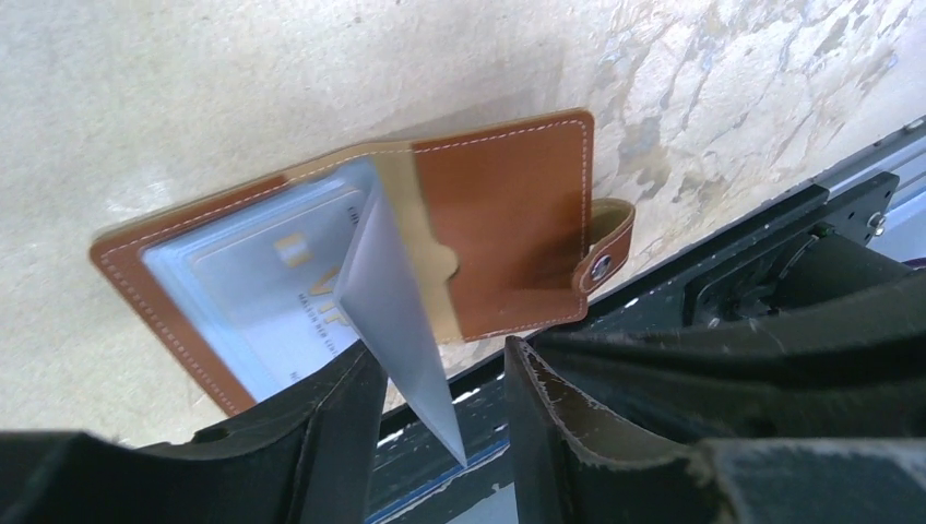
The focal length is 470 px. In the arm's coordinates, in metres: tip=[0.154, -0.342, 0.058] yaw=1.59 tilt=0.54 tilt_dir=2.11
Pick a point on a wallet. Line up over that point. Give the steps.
Wallet: pixel (515, 245)
Where the gripper would land: (418, 305)
Error right in the picture ~ 0.045 m
Error up in the picture ~ 0.007 m
Picture right, in the arm's axes = (cos(yaw), sin(yaw)) = (cos(1.59), sin(1.59)) = (-0.019, 1.000)
Picture up, in the arm's axes = (-sin(yaw), cos(yaw)) = (-1.000, -0.019)
Move = error right * picture right + error up * picture up = 0.045 * (-0.019, 1.000) + 0.007 * (-1.000, -0.019) = (-0.008, 0.045) m
Target = tip + move = (0.154, -0.342) + (-0.008, 0.045) = (0.146, -0.297) m
Distance to move = sqrt((-0.008)**2 + 0.045**2) = 0.046 m
Lined up before the move (within 0.02 m)? 0.046 >= 0.02, so no
